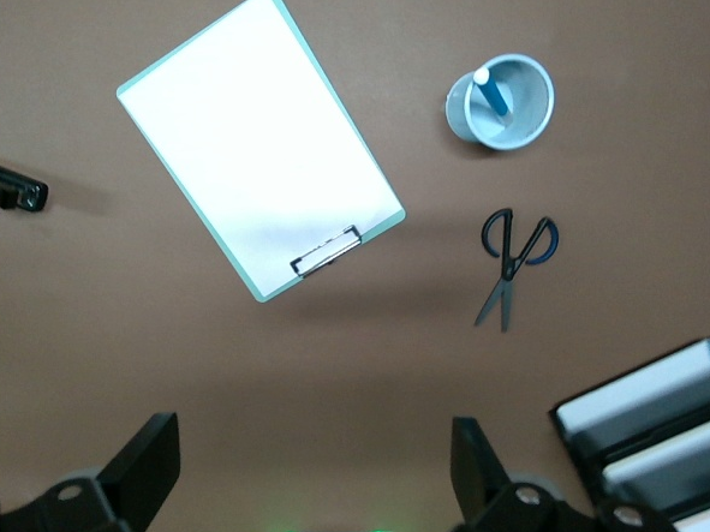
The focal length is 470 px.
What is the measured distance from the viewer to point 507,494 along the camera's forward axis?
0.11m

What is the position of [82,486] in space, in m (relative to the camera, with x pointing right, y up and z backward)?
(-0.062, -0.050, -0.105)

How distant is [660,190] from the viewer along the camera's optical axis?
1.901ft

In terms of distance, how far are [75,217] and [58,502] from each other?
0.57 meters

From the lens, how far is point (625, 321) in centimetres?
62.2

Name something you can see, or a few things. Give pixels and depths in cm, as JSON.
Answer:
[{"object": "blue cup", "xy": [521, 131], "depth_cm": 49.4}, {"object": "blue marker", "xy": [491, 95], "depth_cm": 47.1}]

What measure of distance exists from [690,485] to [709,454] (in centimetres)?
4.2

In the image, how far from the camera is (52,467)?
0.66 meters

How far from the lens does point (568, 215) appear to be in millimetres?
585

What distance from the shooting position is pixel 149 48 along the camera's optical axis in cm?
52.7

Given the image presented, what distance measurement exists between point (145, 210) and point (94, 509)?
0.53 metres

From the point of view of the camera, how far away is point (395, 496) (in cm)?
68.6

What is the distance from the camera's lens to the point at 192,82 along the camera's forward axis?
0.54 metres

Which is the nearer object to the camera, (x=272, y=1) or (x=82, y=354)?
(x=272, y=1)

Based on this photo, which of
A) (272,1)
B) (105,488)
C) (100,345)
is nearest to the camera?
(105,488)

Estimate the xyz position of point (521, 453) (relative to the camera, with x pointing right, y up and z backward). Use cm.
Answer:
(24.0, -26.9, -67.0)

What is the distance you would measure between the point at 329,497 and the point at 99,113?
60.4cm

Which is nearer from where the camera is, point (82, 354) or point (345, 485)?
point (82, 354)
